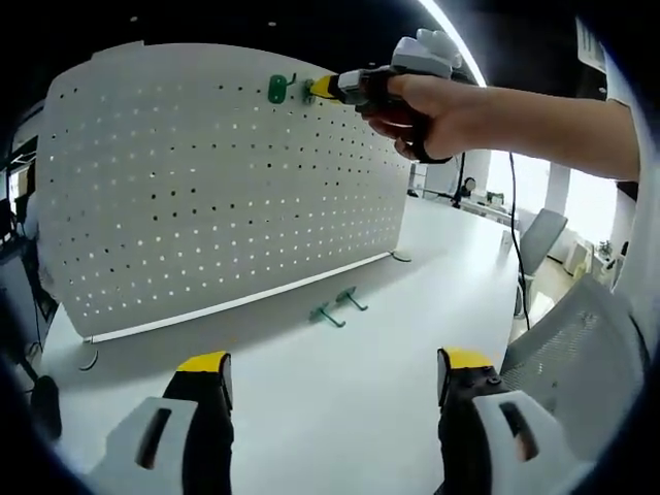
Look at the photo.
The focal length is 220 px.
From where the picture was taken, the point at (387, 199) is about 0.48 metres away.
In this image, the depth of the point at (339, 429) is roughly 0.16 metres.
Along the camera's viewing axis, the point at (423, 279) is 0.45 metres out.
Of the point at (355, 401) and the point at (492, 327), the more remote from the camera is the point at (492, 327).
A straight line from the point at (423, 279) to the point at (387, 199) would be 0.20 metres long.
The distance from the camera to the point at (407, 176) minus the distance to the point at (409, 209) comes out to -0.74 metres.
